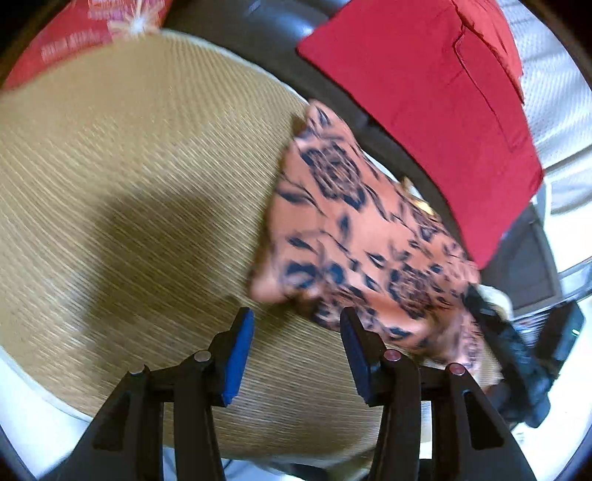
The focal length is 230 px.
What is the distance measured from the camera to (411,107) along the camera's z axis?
0.39 m

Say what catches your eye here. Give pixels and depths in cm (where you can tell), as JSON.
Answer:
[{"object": "woven tan mat", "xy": [130, 177], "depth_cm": 13.7}, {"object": "dark seat", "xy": [259, 34]}, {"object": "red cloth", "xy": [437, 103], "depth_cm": 37.6}]

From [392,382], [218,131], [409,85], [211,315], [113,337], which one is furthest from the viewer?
[409,85]

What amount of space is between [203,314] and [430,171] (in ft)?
1.98

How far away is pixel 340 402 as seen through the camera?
0.583 feet

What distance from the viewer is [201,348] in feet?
0.44

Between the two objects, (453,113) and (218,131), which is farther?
(453,113)

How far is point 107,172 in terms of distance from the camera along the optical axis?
125mm

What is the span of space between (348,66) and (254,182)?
1.251ft

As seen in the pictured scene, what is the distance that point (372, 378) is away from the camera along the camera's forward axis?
0.07 metres

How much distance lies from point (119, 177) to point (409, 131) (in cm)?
55.6

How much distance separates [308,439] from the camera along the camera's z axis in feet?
0.48

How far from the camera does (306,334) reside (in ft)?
0.60

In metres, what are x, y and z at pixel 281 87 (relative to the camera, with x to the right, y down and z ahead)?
(-0.024, -0.270, 0.303)

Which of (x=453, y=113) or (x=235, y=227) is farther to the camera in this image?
(x=453, y=113)

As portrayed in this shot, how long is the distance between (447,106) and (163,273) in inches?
25.15

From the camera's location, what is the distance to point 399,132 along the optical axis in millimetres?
438

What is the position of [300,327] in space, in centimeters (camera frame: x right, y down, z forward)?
(0.4, 6.3, 18.3)
